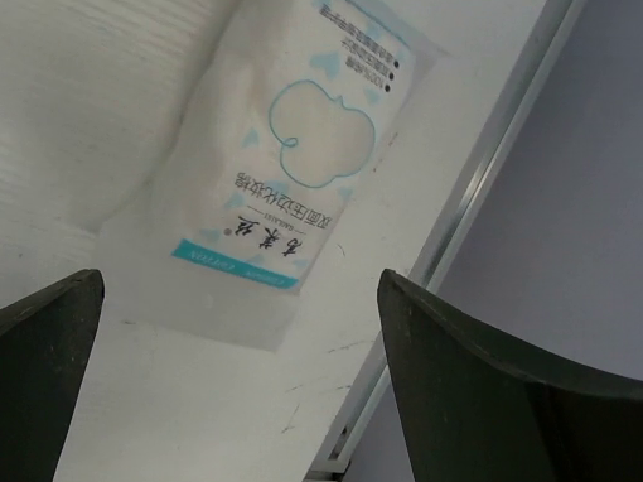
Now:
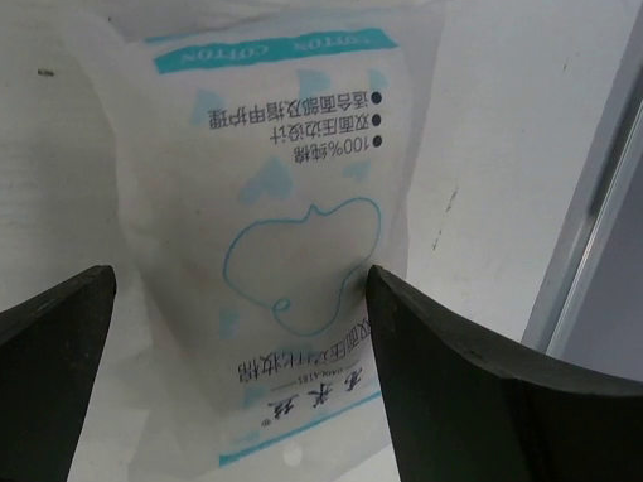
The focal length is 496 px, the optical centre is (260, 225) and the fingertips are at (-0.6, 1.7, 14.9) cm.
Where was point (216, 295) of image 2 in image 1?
[256, 113]
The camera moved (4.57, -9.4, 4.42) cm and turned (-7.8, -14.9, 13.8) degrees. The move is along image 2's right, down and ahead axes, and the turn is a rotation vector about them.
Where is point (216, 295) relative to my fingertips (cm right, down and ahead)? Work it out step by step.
Same point in image 1: (256, 113)
Lens distortion: small
With the camera's turn undone = (256, 113) rotated by (7.8, 14.9, -13.8) degrees = (352, 24)
Shift in y = 24 − 295 = -271 px
Pixels from centre = 24 − 225 = -201 px
Depth = (focal length × move down − pixels from centre × move ahead) / shift = (496 × (-9.4) − (-201) × 4.42) / (-271) = (-4662.4 − (-888.42)) / (-271) = -3773.98 / (-271) = 13.9 cm
Right of the camera = (x − centre x) × depth / focal length = (216 − 260) × 13.9 / 496 = -1.2 cm
Down from the camera = (y − centre y) × depth / focal length = (295 − 225) × 13.9 / 496 = 2.0 cm
From the fingertips = (right, down, depth) − fingertips = (-1.2, 2.0, 13.9) − (-0.6, 1.7, 14.9) = (-0.6, 0.3, -1.0) cm
Between the fingers? yes
